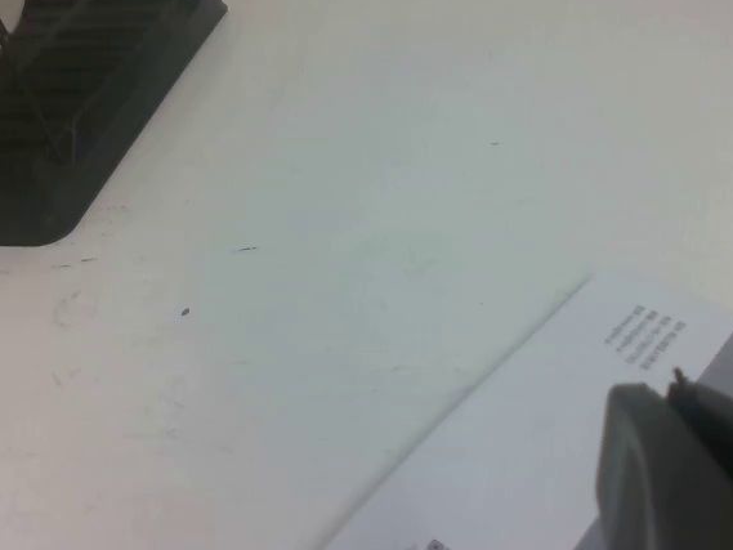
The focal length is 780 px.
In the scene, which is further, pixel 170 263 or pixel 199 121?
pixel 199 121

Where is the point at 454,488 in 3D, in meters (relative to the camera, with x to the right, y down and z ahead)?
(0.030, 0.072, 0.263)

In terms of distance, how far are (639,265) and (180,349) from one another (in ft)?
0.660

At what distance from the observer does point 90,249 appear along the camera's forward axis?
399 mm

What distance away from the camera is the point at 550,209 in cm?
38.0

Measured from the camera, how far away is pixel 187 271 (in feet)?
1.233

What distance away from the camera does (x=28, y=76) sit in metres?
0.494

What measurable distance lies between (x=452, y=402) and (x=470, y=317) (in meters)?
0.048

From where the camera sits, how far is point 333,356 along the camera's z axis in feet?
1.048

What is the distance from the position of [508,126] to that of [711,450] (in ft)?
1.205

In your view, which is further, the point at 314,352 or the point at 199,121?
the point at 199,121

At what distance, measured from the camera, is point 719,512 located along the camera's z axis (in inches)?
3.13

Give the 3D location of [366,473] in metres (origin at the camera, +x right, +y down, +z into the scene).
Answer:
(0.000, 0.070, 0.273)

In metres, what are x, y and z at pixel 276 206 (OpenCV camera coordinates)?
(-0.047, -0.036, 0.410)

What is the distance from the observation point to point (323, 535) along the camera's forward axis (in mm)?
255

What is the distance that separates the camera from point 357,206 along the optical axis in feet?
1.315

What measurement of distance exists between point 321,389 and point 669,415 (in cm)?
21.3

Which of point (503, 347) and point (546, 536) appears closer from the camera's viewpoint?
point (546, 536)

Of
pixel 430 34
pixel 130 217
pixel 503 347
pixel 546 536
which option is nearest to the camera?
pixel 546 536

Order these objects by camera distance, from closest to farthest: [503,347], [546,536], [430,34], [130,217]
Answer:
[546,536], [503,347], [130,217], [430,34]

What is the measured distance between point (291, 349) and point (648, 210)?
0.181 metres

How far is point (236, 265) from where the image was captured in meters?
0.374

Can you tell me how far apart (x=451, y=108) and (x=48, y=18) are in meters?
0.314
